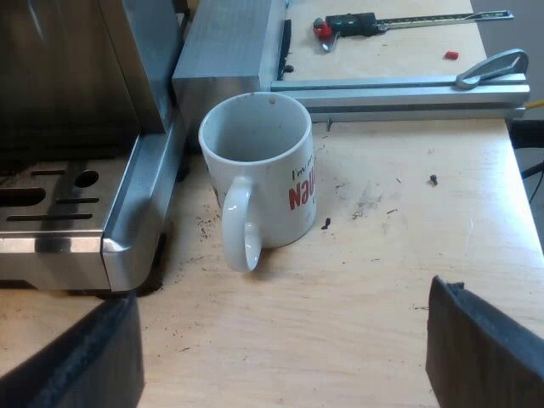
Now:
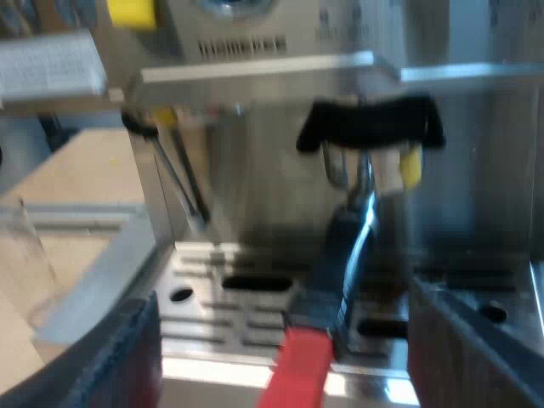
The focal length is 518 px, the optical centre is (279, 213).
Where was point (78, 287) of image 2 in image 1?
out of view
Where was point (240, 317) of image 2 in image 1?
out of view
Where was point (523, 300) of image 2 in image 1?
[116, 166]
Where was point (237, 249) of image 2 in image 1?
out of view
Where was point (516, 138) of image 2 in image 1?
[87, 27]
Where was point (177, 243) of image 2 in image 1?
out of view
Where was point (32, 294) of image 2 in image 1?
out of view
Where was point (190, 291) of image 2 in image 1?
out of view
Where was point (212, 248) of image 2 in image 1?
out of view
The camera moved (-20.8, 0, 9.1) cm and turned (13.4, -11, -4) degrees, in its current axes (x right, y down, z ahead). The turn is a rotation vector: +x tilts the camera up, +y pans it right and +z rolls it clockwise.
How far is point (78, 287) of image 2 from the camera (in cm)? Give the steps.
In image 1: out of view, so can't triangulate
Estimated depth ≈ 44.4 cm
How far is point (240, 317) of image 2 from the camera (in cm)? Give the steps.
In image 1: out of view, so can't triangulate
Estimated depth ≈ 37.4 cm
